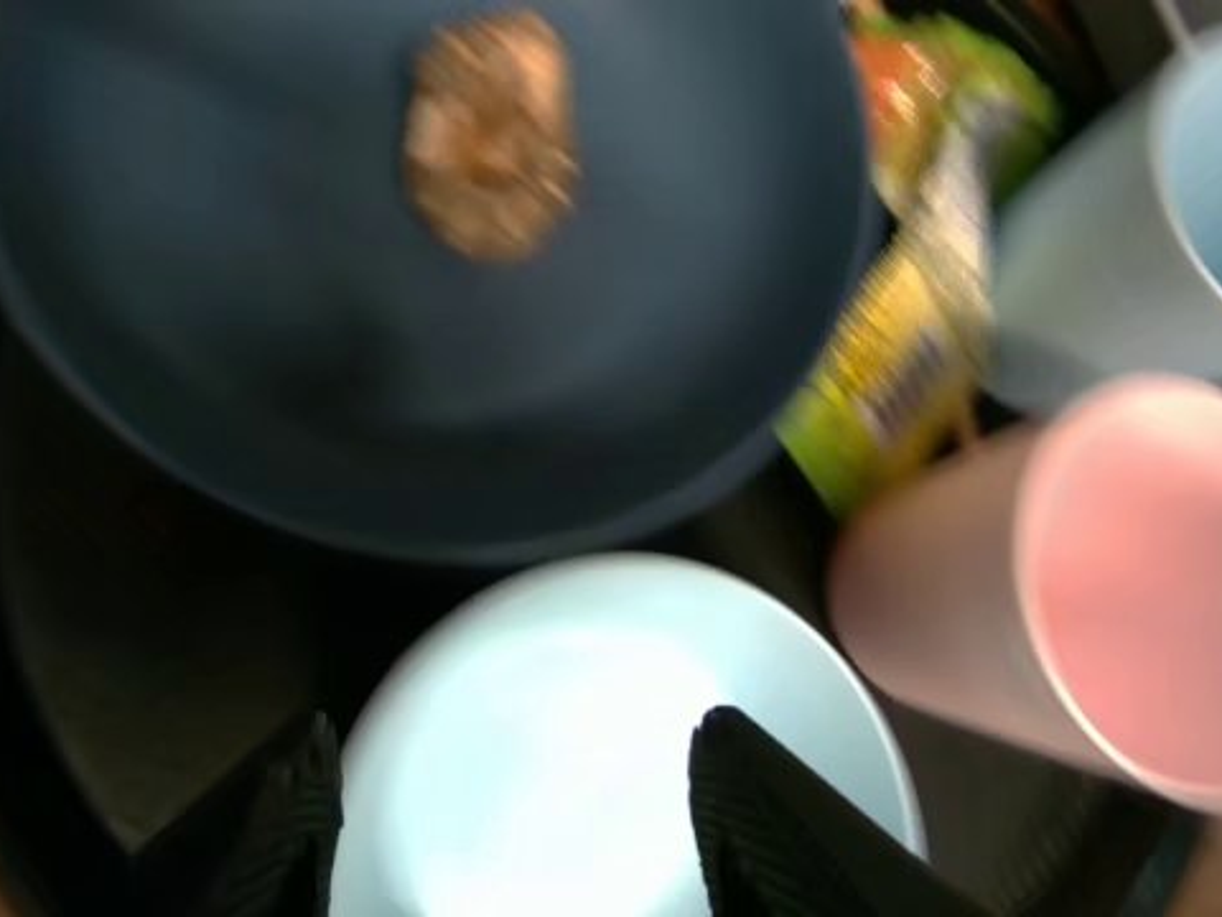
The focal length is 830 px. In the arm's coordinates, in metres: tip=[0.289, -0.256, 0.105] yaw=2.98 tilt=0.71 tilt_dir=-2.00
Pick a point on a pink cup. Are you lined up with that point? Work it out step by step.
Pink cup: at (1149, 574)
Where the gripper would land if lowered straight down: (436, 708)
Error right in the picture ~ 0.147 m
Error up in the picture ~ 0.027 m
Picture right, in the arm's axes = (cos(yaw), sin(yaw)) = (cos(2.98), sin(2.98)) = (-0.987, 0.161)
Picture up, in the arm's axes = (-sin(yaw), cos(yaw)) = (-0.161, -0.987)
Move = error right * picture right + error up * picture up = 0.147 * (-0.987, 0.161) + 0.027 * (-0.161, -0.987) = (-0.149, -0.003) m
Target = tip + move = (0.289, -0.256) + (-0.149, -0.003) = (0.140, -0.259) m
Length of the move = sqrt((-0.149)**2 + (-0.003)**2) = 0.149 m
Lined up (within 0.02 m)? 0.149 >= 0.02, so no
